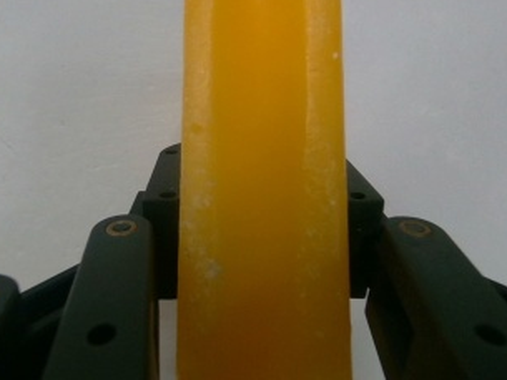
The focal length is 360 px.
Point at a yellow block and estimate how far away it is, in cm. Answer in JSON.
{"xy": [265, 274], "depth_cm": 7.0}
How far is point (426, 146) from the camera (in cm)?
14.1
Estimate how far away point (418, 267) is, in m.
0.064
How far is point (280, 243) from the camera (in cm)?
7.1
